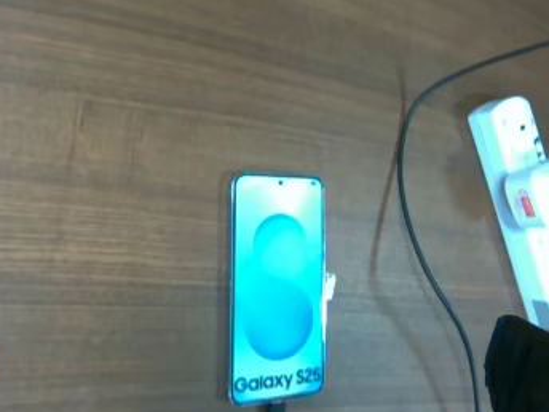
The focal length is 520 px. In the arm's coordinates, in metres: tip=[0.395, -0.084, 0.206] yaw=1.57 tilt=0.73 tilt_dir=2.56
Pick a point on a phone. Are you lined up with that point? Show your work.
Phone: at (280, 251)
Spot straight below the gripper: (67, 265)
Offset right in the image ≈ 0.135 m
Offset up in the image ≈ 0.008 m
Image right, in the arm's axes = (cos(yaw), sin(yaw)) = (cos(1.57), sin(1.57)) = (0.001, 1.000)
Image up, in the arm's axes = (-sin(yaw), cos(yaw)) = (-1.000, 0.001)
Move = offset right × image right + offset up × image up = 0.135 × (0.001, 1.000) + 0.008 × (-1.000, 0.001) = (-0.008, 0.135) m
Target = tip + move = (0.395, -0.084) + (-0.008, 0.135) = (0.387, 0.051) m
Length of the move = √((-0.008)² + 0.135²) = 0.135 m
Lined up (within 0.02 m)? 0.135 ≥ 0.02, so no
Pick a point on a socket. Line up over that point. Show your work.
Socket: at (503, 125)
Spot straight below the gripper: (67, 265)
Offset right in the image ≈ 0.343 m
Offset up in the image ≈ 0.113 m
Image right, in the arm's axes = (cos(yaw), sin(yaw)) = (cos(1.57), sin(1.57)) = (0.001, 1.000)
Image up, in the arm's axes = (-sin(yaw), cos(yaw)) = (-1.000, 0.001)
Move = offset right × image right + offset up × image up = 0.343 × (0.001, 1.000) + 0.113 × (-1.000, 0.001) = (-0.113, 0.343) m
Target = tip + move = (0.395, -0.084) + (-0.113, 0.343) = (0.282, 0.259) m
Length of the move = √((-0.113)² + 0.343²) = 0.361 m
Already lined up (within 0.02 m)? 0.361 ≥ 0.02, so no
